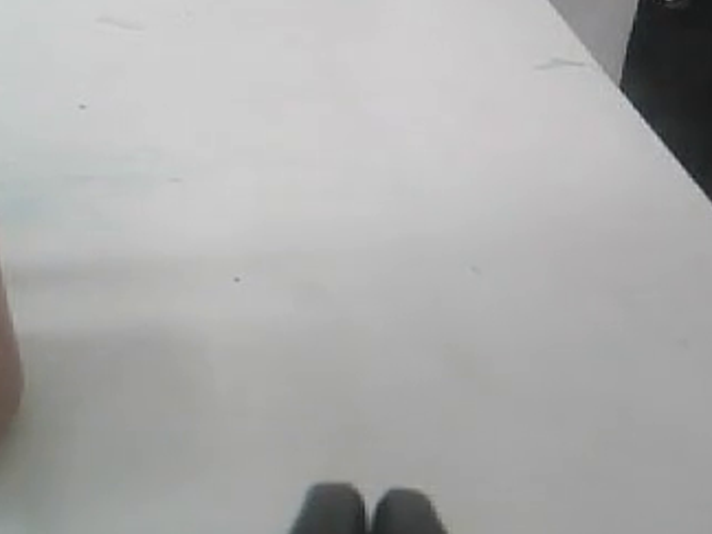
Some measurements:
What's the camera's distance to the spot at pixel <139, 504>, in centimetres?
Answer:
The depth is 34.0 centimetres.
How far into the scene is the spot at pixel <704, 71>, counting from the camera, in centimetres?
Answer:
Estimated at 237.1 centimetres.
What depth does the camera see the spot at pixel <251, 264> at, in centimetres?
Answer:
Its depth is about 45.2 centimetres.
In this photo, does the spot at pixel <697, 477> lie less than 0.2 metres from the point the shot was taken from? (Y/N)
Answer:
N
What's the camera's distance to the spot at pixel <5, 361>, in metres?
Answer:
I'd say 0.350 metres.
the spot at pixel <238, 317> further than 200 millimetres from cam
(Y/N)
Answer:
Y
